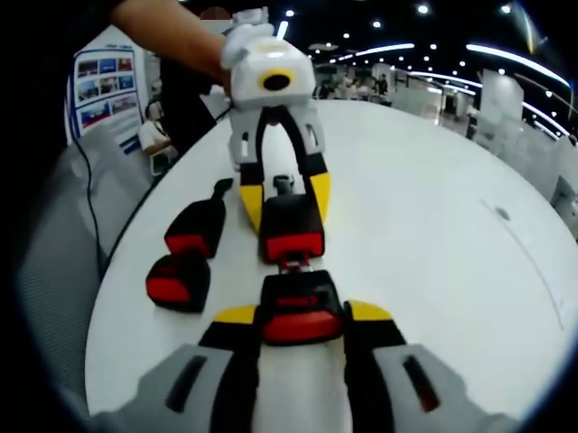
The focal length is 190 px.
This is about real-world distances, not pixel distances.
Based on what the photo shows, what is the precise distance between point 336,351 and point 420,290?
8.4cm

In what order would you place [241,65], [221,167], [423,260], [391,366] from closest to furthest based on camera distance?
1. [391,366]
2. [241,65]
3. [423,260]
4. [221,167]

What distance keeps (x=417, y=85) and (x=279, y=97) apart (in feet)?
20.156

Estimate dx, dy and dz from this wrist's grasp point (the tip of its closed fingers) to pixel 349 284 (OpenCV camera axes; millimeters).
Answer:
(38, -13, 14)

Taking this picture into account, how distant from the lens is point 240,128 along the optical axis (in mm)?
158

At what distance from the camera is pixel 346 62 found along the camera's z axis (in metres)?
4.164

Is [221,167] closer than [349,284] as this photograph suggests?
No

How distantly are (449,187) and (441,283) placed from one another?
0.212m

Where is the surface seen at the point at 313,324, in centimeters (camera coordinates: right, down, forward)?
(1.0, 5.6, 9.3)

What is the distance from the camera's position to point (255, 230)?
19.4 centimetres

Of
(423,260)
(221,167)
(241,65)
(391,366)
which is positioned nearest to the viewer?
(391,366)

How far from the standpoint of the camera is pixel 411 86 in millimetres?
3647

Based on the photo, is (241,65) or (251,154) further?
(251,154)

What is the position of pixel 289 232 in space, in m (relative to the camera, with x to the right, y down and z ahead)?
(-0.005, 0.008, 0.143)

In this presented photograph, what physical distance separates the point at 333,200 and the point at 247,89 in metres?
0.156

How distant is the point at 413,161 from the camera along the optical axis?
0.322 metres

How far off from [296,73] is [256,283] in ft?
0.542

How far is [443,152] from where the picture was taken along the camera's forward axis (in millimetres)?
391

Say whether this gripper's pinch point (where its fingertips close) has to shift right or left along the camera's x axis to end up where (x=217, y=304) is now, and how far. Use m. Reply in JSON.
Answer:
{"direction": "left", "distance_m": 0.065}

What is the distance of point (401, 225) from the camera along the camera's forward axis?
0.184m

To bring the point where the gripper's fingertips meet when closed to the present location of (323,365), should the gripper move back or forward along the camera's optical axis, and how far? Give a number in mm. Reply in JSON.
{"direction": "back", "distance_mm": 32}

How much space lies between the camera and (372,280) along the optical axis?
5.51 inches

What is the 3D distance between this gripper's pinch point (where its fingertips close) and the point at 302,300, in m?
0.027

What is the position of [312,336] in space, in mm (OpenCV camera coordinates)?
(10, 64, 93)

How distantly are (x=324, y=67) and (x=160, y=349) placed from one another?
663.0 cm

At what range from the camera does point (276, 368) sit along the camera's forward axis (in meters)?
0.094

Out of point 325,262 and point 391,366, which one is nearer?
point 391,366
